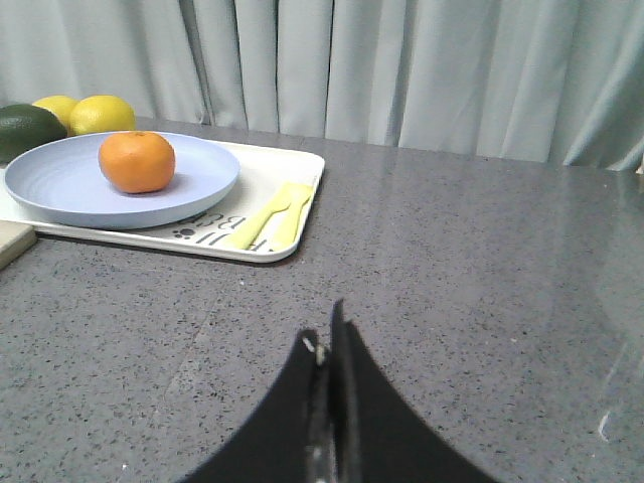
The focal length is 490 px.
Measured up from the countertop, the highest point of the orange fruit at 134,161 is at 6.4 cm.
